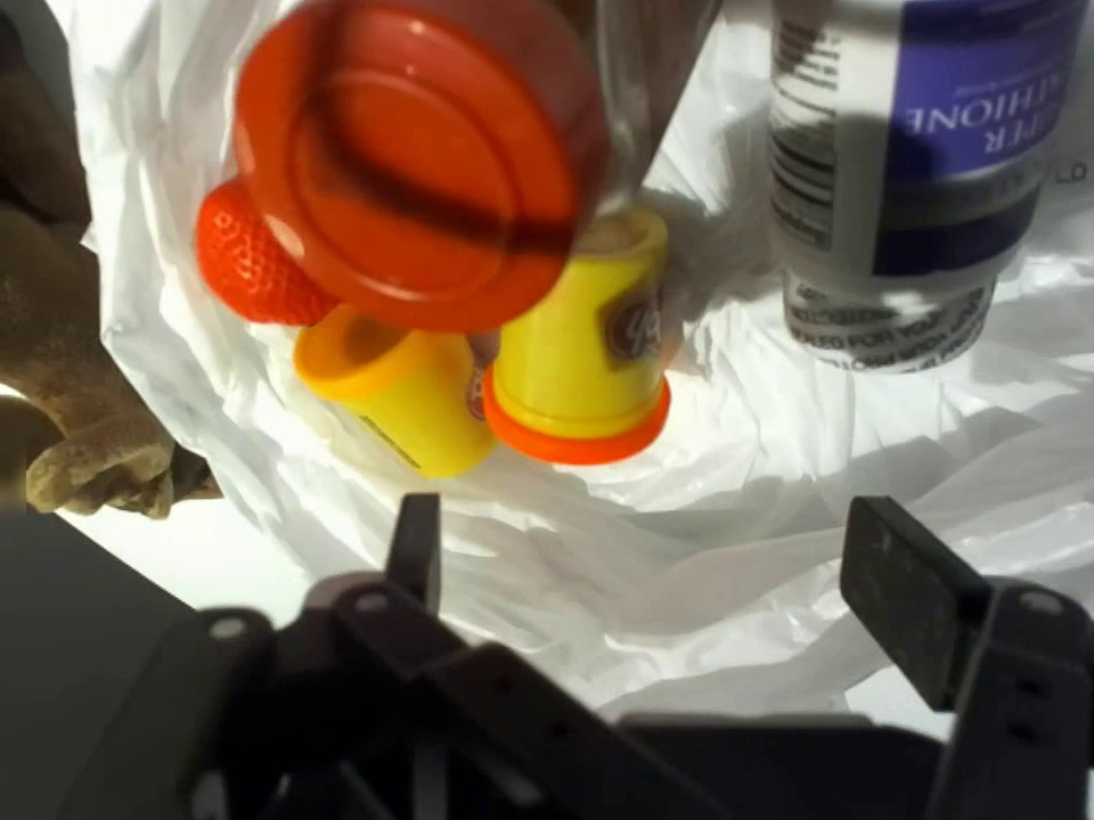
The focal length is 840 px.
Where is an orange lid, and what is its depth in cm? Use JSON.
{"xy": [423, 129], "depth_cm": 9.1}
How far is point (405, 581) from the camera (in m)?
0.126
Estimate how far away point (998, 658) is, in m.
0.098
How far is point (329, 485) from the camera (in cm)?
27.3
